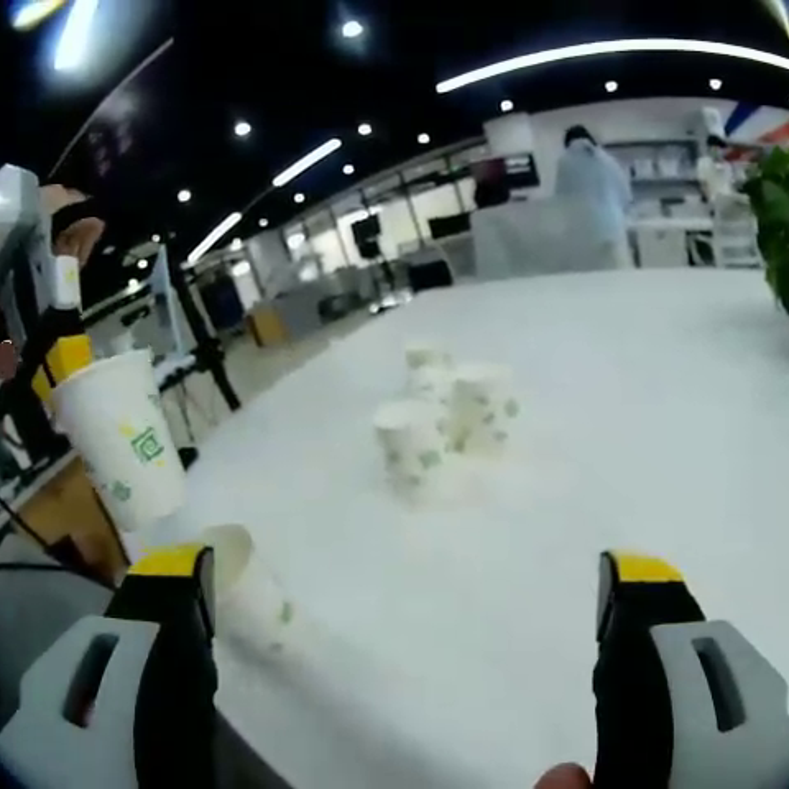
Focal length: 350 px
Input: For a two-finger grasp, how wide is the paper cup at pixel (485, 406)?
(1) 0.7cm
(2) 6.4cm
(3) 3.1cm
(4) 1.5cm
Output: 2
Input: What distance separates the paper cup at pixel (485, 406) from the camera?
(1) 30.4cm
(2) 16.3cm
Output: 1
